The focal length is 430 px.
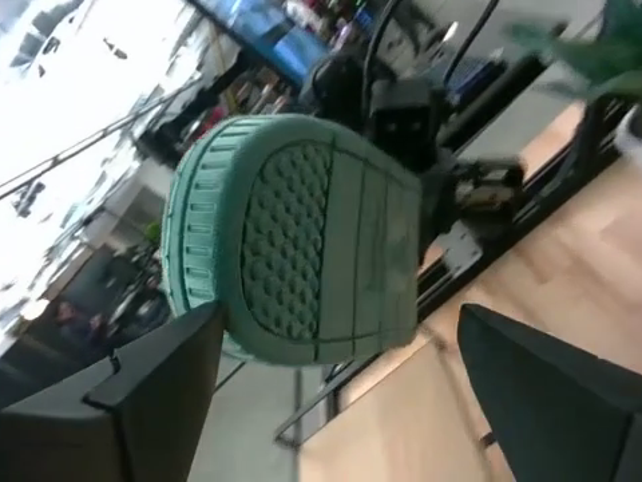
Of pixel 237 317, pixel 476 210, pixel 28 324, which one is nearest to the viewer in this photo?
pixel 237 317

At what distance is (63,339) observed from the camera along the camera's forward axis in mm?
3847

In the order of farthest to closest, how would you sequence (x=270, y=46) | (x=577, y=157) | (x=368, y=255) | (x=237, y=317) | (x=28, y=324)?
1. (x=28, y=324)
2. (x=270, y=46)
3. (x=577, y=157)
4. (x=368, y=255)
5. (x=237, y=317)

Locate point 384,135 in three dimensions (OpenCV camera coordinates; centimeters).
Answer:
(4.9, -8.1, 33.9)

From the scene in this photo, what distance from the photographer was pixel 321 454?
0.424 m

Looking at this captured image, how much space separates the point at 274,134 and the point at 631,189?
0.527 metres

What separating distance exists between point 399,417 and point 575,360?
323 millimetres

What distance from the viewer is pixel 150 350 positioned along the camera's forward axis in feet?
0.246

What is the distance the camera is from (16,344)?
3692mm

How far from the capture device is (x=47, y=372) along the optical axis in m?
3.776

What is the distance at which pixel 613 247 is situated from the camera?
0.485 m

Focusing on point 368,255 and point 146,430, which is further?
point 368,255

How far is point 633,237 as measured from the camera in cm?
47.2

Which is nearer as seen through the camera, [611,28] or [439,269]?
[611,28]

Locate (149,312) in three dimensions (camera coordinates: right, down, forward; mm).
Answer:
(-1668, 694, 4117)

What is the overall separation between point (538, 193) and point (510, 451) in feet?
1.928

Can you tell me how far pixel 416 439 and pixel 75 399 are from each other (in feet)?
1.086

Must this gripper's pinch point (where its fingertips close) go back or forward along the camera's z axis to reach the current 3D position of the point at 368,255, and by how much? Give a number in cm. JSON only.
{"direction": "forward", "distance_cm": 7.2}

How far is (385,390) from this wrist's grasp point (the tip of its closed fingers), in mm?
324

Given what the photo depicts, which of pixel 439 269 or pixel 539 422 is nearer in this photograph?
pixel 539 422

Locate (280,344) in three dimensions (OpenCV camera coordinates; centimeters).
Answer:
(-1.3, 3.4, 14.0)

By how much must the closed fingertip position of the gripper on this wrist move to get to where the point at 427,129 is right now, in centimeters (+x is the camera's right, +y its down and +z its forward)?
(7.5, -10.5, 22.3)

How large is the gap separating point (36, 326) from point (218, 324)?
4528 mm

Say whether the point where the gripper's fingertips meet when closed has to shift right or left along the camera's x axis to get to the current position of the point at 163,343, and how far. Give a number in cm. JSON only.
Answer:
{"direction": "left", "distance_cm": 3.4}

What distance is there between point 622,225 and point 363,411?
352 millimetres

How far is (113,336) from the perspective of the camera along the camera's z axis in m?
4.021

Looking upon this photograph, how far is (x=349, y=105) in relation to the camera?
388mm
